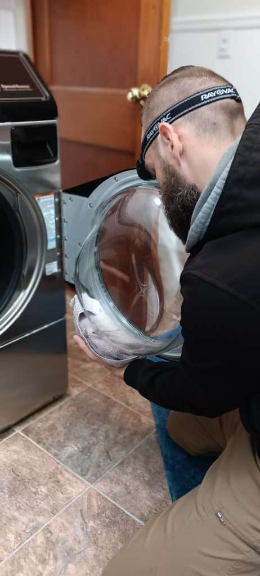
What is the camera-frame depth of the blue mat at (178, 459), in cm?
123.1
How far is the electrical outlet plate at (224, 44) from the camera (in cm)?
157.4
